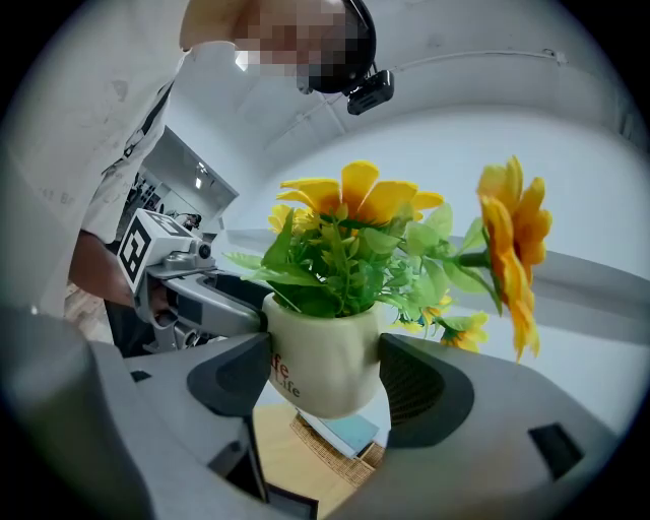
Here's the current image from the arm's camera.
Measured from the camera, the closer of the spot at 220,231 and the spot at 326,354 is the spot at 326,354.
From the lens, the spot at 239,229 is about 1.71 m away.
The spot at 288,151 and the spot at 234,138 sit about 1.07 m from each other.
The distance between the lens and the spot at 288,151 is 2.25 m.
